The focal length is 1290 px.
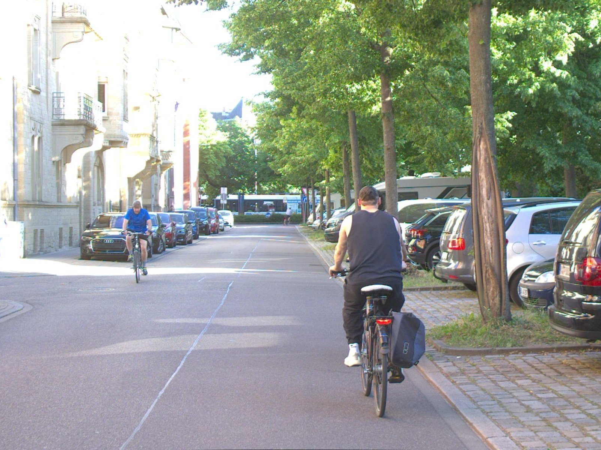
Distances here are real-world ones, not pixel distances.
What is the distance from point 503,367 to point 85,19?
34.0 m

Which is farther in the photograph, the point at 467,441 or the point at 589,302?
the point at 589,302

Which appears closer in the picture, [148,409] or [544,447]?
[544,447]

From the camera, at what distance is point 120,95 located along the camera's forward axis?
178 feet

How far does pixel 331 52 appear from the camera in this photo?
98.9ft

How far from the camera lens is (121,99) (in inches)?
2136

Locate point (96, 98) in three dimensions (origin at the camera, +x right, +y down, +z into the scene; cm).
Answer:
(-843, -518, 5305)

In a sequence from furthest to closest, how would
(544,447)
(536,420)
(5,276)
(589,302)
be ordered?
(5,276)
(589,302)
(536,420)
(544,447)

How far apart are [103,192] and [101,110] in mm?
8191

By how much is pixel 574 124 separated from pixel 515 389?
25123mm

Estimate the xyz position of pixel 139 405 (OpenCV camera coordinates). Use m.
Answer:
(-1.26, 1.40, 10.03)

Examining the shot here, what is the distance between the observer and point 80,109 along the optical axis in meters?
48.0

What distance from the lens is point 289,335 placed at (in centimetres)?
1595

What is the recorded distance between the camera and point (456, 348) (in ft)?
45.4

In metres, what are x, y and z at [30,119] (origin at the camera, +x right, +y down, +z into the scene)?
(-8.28, -3.20, 39.32)

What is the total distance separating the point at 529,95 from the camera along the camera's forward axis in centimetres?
3271

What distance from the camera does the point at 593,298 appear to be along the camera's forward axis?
11.7m

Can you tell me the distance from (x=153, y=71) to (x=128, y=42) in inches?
445

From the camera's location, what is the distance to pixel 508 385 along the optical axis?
11406mm

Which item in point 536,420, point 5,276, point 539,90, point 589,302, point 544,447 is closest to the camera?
point 544,447

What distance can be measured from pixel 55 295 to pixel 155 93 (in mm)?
43356

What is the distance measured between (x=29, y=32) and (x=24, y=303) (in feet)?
64.6

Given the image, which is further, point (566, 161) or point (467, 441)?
point (566, 161)
